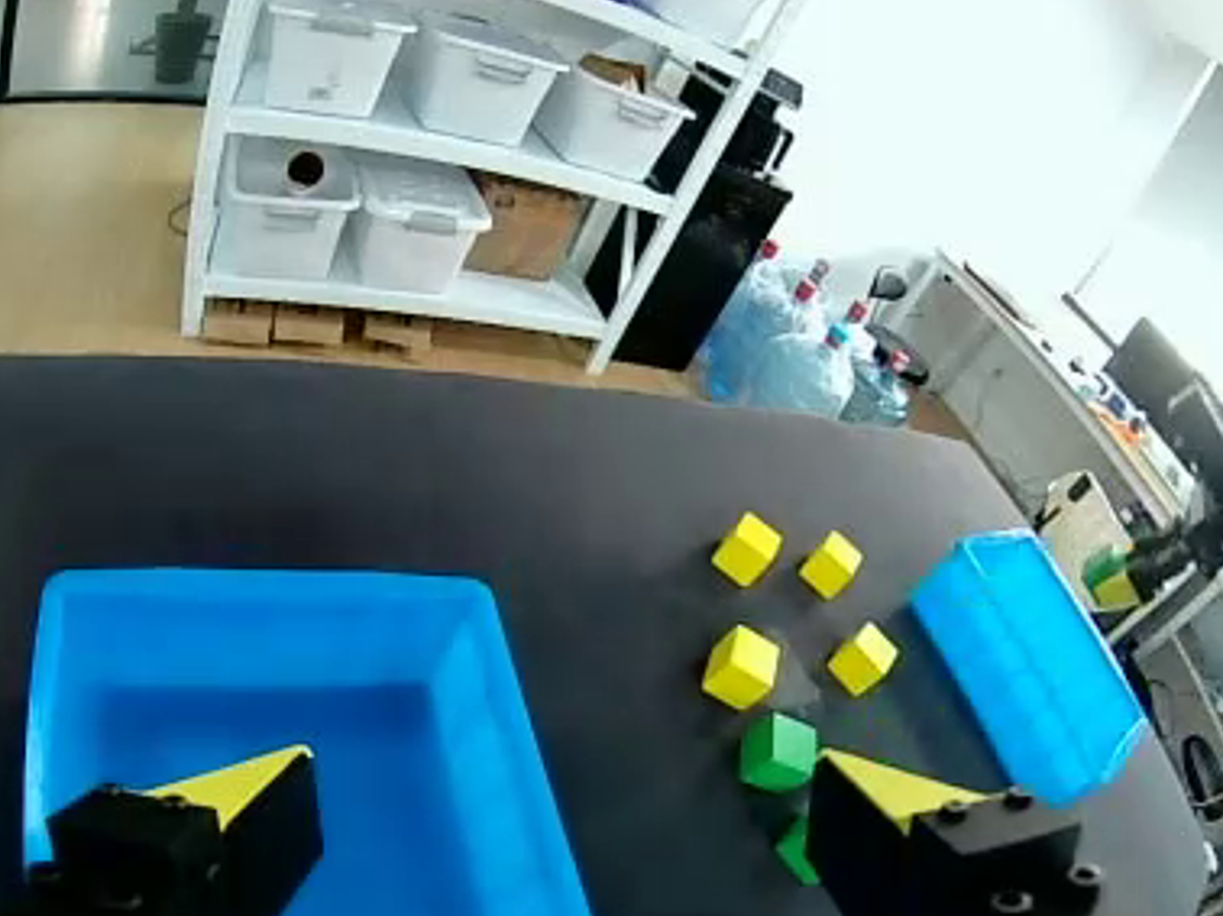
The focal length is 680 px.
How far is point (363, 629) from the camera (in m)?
0.252
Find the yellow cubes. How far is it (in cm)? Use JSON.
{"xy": [742, 668], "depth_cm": 34.5}
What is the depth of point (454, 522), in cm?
37.2
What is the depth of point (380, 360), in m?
1.573
